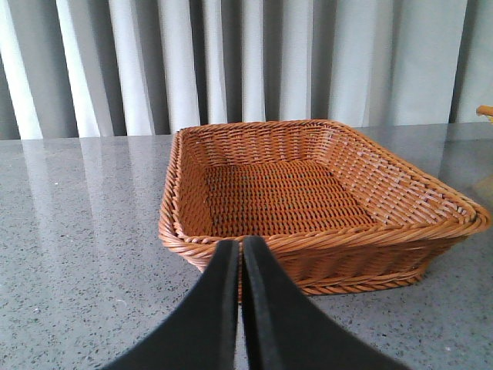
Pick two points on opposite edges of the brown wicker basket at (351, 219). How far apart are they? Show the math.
Real span ≈ 25.4 cm
Opposite edges: (167, 173), (464, 238)
Span in pixels = √((464 - 167)² + (238 - 173)²) = 304 px
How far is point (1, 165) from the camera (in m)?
0.61
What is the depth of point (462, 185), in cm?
49.9
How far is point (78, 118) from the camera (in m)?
0.76
